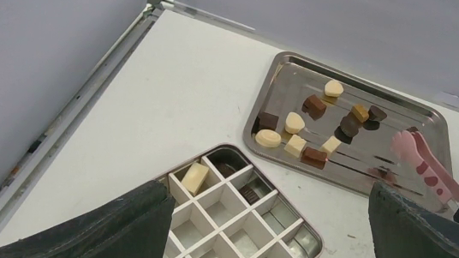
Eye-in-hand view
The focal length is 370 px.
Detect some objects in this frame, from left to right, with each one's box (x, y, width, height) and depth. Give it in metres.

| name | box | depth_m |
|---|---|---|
| white chocolate | [181, 163, 28, 33] | 0.438 |
| dark chocolate | [238, 185, 21, 20] | 0.459 |
| silver metal tray | [243, 52, 209, 160] | 0.672 |
| dark chocolate | [253, 112, 25, 21] | 0.570 |
| white chocolate | [255, 129, 26, 19] | 0.550 |
| white chocolate | [284, 135, 23, 23] | 0.556 |
| white chocolate | [285, 112, 20, 22] | 0.578 |
| brown chocolate | [301, 147, 26, 22] | 0.556 |
| brown chocolate | [302, 95, 24, 25] | 0.631 |
| white chocolate | [320, 135, 21, 20] | 0.574 |
| white chocolate | [325, 80, 18, 18] | 0.659 |
| brown chocolate | [339, 113, 22, 24] | 0.626 |
| brown chocolate | [351, 104, 18, 19] | 0.642 |
| brown chocolate | [368, 105, 19, 17] | 0.658 |

